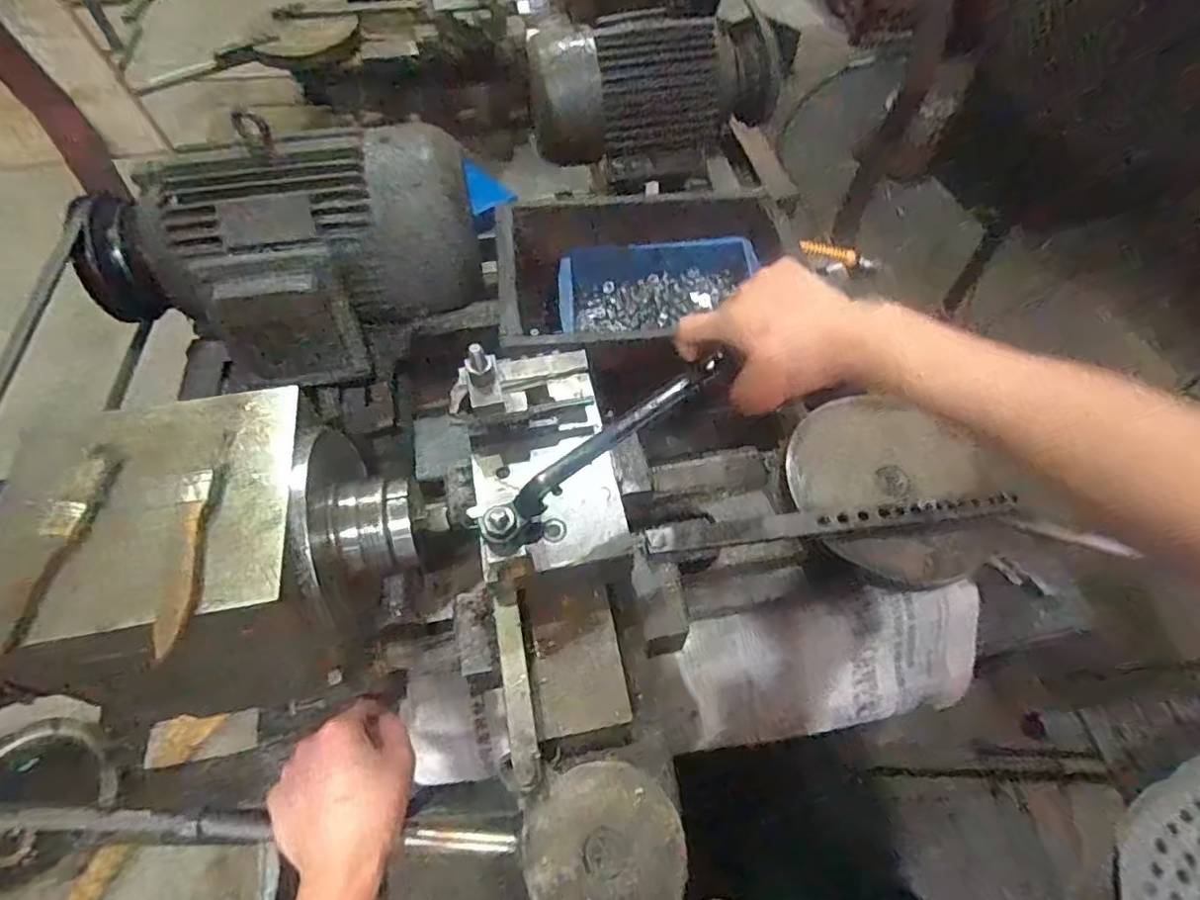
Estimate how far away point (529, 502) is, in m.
0.417
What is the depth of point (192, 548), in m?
0.346
